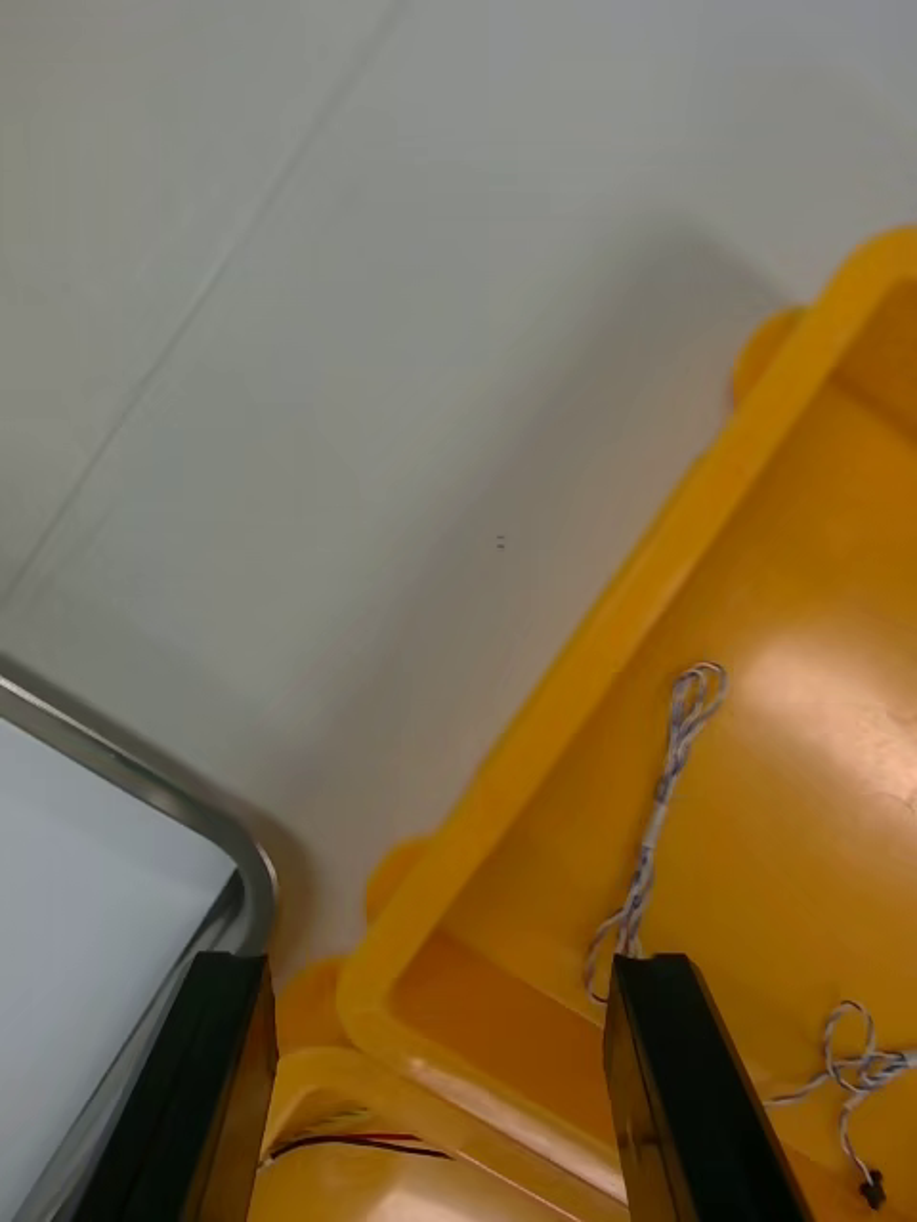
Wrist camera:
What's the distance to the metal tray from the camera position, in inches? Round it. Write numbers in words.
Eleven inches.
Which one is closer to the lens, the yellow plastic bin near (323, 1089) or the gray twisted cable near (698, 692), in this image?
The yellow plastic bin.
